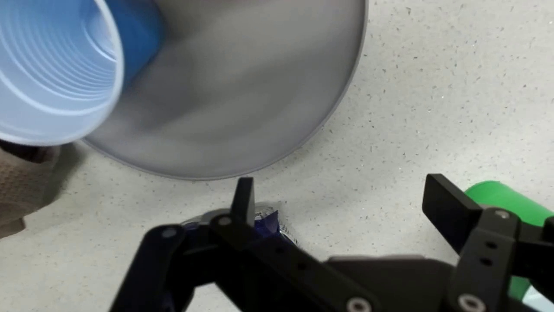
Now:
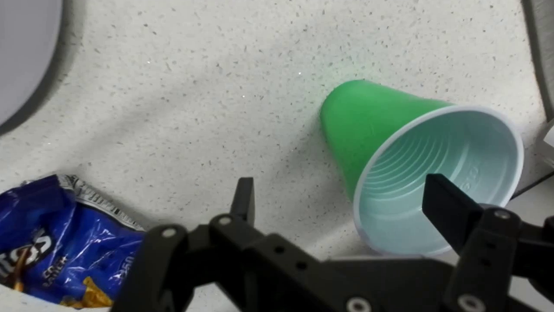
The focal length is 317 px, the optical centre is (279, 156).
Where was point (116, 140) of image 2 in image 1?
[311, 190]
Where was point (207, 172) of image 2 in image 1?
[361, 223]
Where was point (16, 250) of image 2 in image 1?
hidden
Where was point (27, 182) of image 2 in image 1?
hidden
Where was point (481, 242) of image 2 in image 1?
on the gripper
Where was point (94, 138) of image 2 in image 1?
[297, 186]
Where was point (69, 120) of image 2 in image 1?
[288, 172]
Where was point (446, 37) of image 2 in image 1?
out of view
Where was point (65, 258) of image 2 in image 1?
hidden
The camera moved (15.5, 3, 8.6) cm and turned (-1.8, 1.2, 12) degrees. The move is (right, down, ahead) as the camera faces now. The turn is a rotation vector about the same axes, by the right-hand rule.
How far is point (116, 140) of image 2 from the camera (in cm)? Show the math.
In image 1: (311, 190)
Lens distortion: small
Corrected for the turn = (311, 190) rotated by (1.8, -1.2, -12) degrees = (310, 173)
Shift in x = 310 - 116 = 194 px
Pixels from centre = 310 - 279 = 31 px
Depth = (focal length × move right - pixels from centre × move ahead) / shift = (317 × 15.5 - 31 × 8.6) / 194 = (4913.5 - 266.6) / 194 = 4646.9 / 194 = 24.0 cm
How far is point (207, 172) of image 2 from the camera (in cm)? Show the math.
In image 1: (361, 223)
Lens distortion: small
Corrected for the turn = (361, 223) rotated by (1.8, -1.2, -12) degrees = (365, 195)
Shift in x = 365 - 207 = 158 px
Pixels from centre = 365 - 279 = 86 px
Depth = (focal length × move right - pixels from centre × move ahead) / shift = (317 × 15.5 - 86 × 8.6) / 158 = (4913.5 - 739.6) / 158 = 4173.9 / 158 = 26.4 cm
